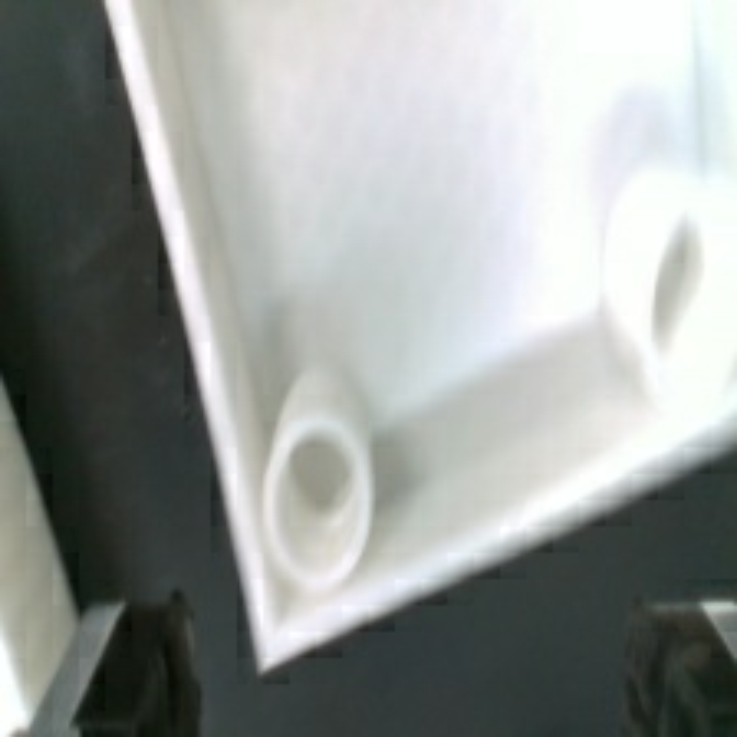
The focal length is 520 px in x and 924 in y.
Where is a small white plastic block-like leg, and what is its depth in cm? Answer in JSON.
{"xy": [317, 485], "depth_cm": 17.9}
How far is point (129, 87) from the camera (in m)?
0.144
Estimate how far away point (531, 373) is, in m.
0.179
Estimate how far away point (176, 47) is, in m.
0.157
